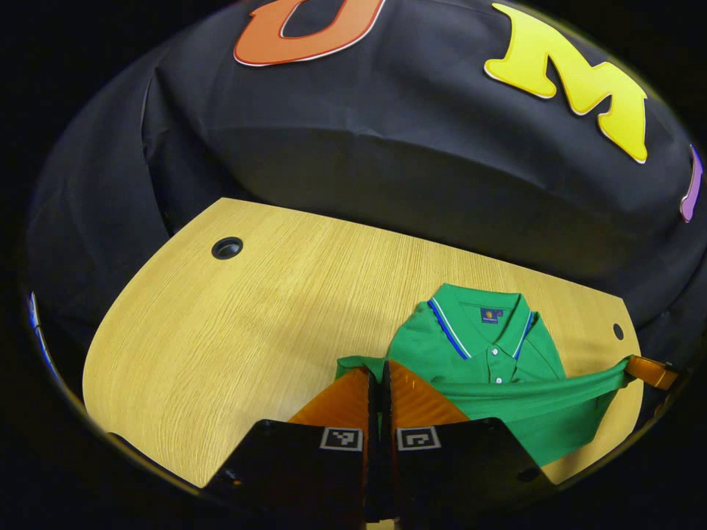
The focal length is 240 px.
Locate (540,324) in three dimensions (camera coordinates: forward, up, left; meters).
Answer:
(0.247, -0.098, -0.264)

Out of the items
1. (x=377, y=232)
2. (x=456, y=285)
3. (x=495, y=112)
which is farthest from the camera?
(x=377, y=232)

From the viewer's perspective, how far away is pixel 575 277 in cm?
33.2

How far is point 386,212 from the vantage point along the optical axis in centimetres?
37.6

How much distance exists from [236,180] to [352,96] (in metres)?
0.292

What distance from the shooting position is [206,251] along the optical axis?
1.069 feet

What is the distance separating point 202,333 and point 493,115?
46.7 centimetres

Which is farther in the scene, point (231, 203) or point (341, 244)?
point (231, 203)

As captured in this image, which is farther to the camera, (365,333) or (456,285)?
(456,285)

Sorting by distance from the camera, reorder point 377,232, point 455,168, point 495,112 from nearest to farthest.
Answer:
point 495,112
point 455,168
point 377,232

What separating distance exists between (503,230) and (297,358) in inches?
14.39

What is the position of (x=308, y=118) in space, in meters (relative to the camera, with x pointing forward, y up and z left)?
(0.279, 0.244, 0.073)

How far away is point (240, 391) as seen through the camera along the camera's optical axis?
0.183m

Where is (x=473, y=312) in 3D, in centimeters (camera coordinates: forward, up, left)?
(27.1, -7.1, -15.4)

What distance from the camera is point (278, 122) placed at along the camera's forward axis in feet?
0.959

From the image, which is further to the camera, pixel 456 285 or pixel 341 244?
pixel 341 244

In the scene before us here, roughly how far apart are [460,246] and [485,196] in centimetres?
12.3

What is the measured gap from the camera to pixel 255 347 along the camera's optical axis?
0.738 feet

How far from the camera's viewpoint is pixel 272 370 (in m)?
0.207

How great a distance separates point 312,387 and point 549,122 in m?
0.460

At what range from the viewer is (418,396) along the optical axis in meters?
0.094

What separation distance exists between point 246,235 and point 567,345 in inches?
22.05

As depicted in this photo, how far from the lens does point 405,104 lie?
0.232m
